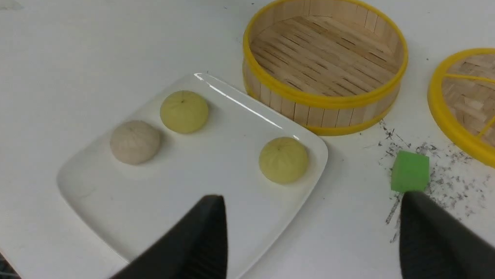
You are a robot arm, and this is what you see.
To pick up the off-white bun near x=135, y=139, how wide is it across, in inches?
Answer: about 2.1in
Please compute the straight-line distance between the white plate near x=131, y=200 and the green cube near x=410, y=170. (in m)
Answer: about 0.309m
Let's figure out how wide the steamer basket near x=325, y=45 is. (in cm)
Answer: about 22.5cm
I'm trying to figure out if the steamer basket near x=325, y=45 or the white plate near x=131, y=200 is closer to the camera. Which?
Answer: the white plate
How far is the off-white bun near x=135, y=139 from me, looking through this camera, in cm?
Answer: about 49.2cm
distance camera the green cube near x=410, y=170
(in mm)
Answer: about 494mm
